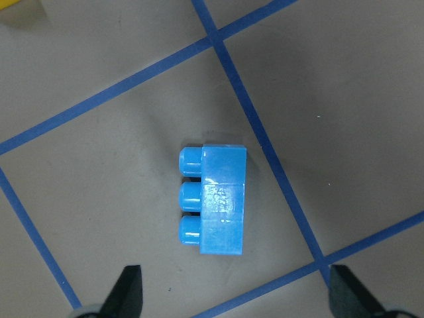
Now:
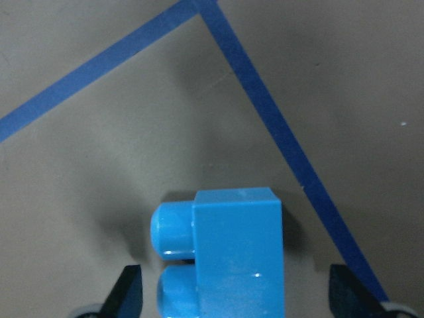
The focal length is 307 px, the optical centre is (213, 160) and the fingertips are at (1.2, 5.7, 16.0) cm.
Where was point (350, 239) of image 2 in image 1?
[284, 177]
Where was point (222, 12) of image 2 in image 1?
[225, 47]
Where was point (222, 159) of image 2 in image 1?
[218, 127]
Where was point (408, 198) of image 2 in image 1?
[317, 157]
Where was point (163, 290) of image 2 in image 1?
[183, 191]
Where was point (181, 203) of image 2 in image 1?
[196, 148]
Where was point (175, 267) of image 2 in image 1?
[189, 182]
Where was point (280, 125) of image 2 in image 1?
[252, 111]
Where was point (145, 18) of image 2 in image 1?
[183, 46]
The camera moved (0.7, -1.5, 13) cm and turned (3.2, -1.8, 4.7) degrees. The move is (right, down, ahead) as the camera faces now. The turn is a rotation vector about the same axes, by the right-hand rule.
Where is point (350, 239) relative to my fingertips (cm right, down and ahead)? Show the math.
Same point in image 1: (284, 177)
Lens distortion: small
Without the rotation = (284, 177) rotated by (-3.2, 1.8, -4.7) degrees = (296, 188)
Shift in x = 296 - 350 = -54 px
Pixels from centre = 296 - 213 = 83 px
Depth = (focal length * move right - pixels from centre * move ahead) / shift = (307 * 0.7 - 83 * 13) / (-54) = (214.9 - 1079) / (-54) = -864.1 / (-54) = 16.0 cm
Right of the camera = (x - centre x) * depth / focal length = (350 - 213) * 16.0 / 307 = 7.1 cm
Down from the camera = (y - centre y) * depth / focal length = (239 - 160) * 16.0 / 307 = 4.1 cm
Offset = (right, down, depth) - fingertips = (7.1, 4.1, 16.0) - (1.2, 5.7, 16.0) = (5.9, -1.6, 0.0) cm
Between the fingers? no
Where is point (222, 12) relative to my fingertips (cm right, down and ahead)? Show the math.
Same point in image 1: (225, 47)
Lens distortion: small
Without the rotation = (225, 47) rotated by (-3.2, 1.8, -4.7) degrees = (226, 65)
Shift in y = 65 - 12 = 53 px
Pixels from centre = 65 - 160 = -95 px
Depth = (focal length * move down - pixels from centre * move ahead) / shift = (307 * (-1.5) - (-95) * 13) / 53 = (-460.5 - (-1235)) / 53 = 774.5 / 53 = 14.6 cm
Right of the camera = (x - centre x) * depth / focal length = (222 - 213) * 14.6 / 307 = 0.4 cm
Down from the camera = (y - centre y) * depth / focal length = (12 - 160) * 14.6 / 307 = -7.0 cm
Offset = (right, down, depth) - fingertips = (0.4, -7.0, 14.6) - (1.2, 5.7, 16.0) = (-0.8, -12.7, -1.4) cm
Between the fingers? no
